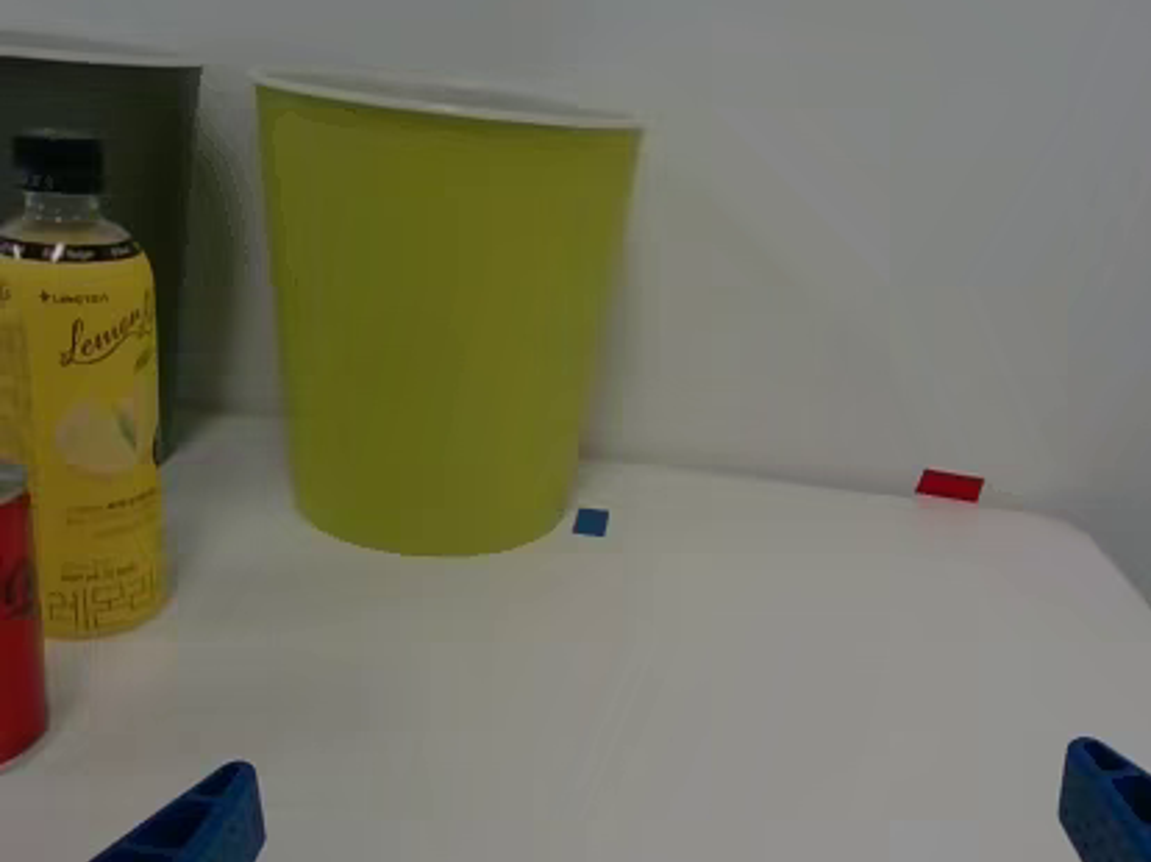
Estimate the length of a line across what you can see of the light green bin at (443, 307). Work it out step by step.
Real size: about 16.6 cm
Edges: (275, 300), (595, 342)
Size in the image = sqrt((595 - 275)^2 + (342 - 300)^2) = 323 px
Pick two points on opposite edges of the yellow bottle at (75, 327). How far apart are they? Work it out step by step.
Real size: about 20.5 cm
Edges: (68, 136), (88, 636)
Size in the image = sqrt((88 - 68)^2 + (636 - 136)^2) = 500 px
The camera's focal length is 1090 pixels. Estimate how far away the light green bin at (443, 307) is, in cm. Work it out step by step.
Distance = focal length * real size / size in the image = 1090 * 16.6 / 323 = 56.0 cm
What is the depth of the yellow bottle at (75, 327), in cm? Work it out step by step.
Distance = focal length * real size / size in the image = 1090 * 20.5 / 500 = 44.7 cm
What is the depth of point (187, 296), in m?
0.701
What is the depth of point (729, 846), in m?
0.399
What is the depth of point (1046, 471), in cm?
74.9
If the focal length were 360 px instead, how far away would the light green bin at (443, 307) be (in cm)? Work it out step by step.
Distance = focal length * real size / size in the image = 360 * 16.6 / 323 = 18.5 cm
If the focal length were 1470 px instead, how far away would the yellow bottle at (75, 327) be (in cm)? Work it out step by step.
Distance = focal length * real size / size in the image = 1470 * 20.5 / 500 = 60.3 cm
